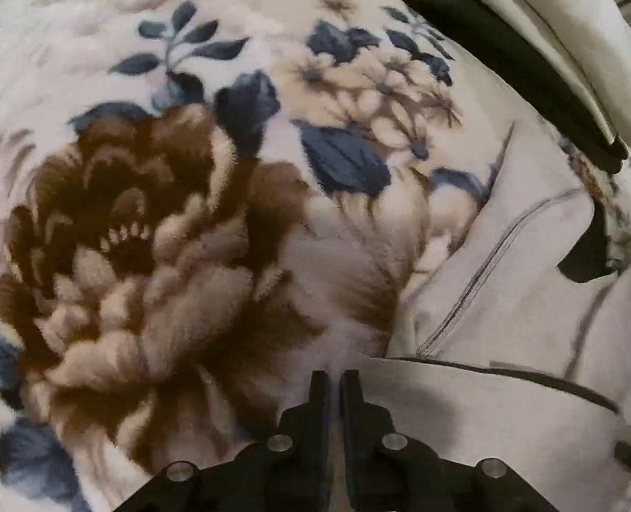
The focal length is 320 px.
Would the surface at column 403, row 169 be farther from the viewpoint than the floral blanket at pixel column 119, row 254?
Yes

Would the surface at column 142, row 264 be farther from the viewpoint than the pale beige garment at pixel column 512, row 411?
No

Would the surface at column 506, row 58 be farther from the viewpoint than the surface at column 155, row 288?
Yes

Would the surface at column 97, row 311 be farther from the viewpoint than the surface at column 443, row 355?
No

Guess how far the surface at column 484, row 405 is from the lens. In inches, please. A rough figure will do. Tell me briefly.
Roughly 5 in.

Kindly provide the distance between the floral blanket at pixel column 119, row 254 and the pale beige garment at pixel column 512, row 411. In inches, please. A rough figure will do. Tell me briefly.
About 8 in, straight-line.

